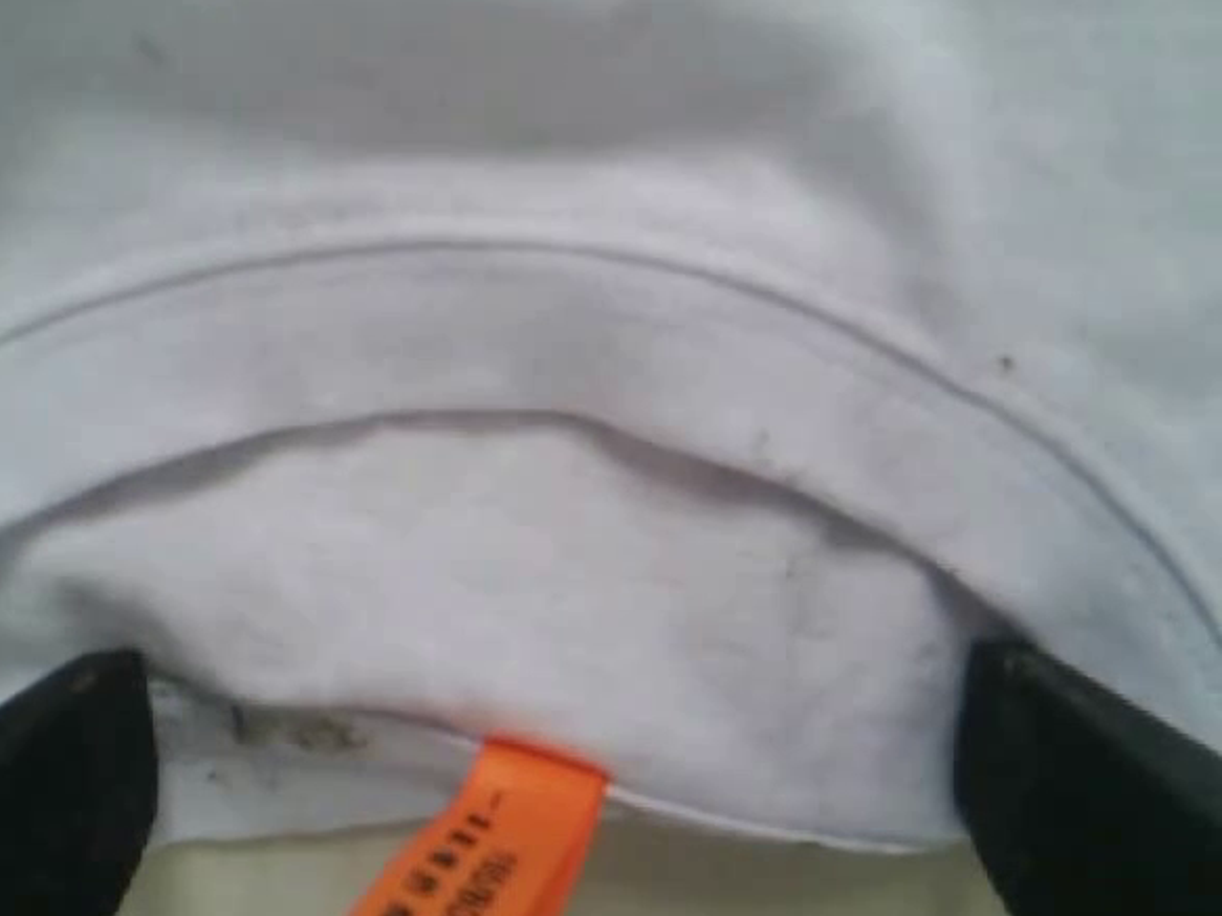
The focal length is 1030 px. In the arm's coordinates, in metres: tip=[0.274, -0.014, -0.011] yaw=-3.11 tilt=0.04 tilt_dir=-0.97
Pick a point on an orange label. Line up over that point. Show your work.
Orange label: pixel (478, 881)
Going straight down, the gripper lands at: (562, 721)
Error right in the picture ≈ -0.007 m
Error up in the picture ≈ 0.001 m
Picture right, in the arm's axes = (cos(yaw), sin(yaw)) = (cos(-3.11), sin(-3.11)) = (-1.000, -0.032)
Picture up, in the arm's axes = (-sin(yaw), cos(yaw)) = (0.032, -1.000)
Move = error right × picture right + error up × picture up = -0.007 × (-1.000, -0.032) + 0.001 × (0.032, -1.000) = (0.007, -0.001) m
Target = tip + move = (0.274, -0.014) + (0.007, -0.001) = (0.281, -0.015) m
Length of the move = √(0.007² + (-0.001)²) = 0.007 m
Lined up already (within 0.02 m)? 0.007 < 0.02, so yes
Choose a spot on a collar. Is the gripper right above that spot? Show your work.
Collar: pixel (512, 336)
Going straight down, the gripper lands at: (562, 721)
Error right in the picture ≈ -0.006 m
Error up in the picture ≈ 0.044 m
Picture right, in the arm's axes = (cos(yaw), sin(yaw)) = (cos(-3.11), sin(-3.11)) = (-1.000, -0.032)
Picture up, in the arm's axes = (-sin(yaw), cos(yaw)) = (0.032, -1.000)
Move = error right × picture right + error up × picture up = -0.006 × (-1.000, -0.032) + 0.044 × (0.032, -1.000) = (0.007, -0.044) m
Target = tip + move = (0.274, -0.014) + (0.007, -0.044) = (0.281, -0.058) m
Length of the move = √(0.007² + (-0.044)²) = 0.045 m
Lined up (within 0.02 m)? 0.045 ≥ 0.02, so no
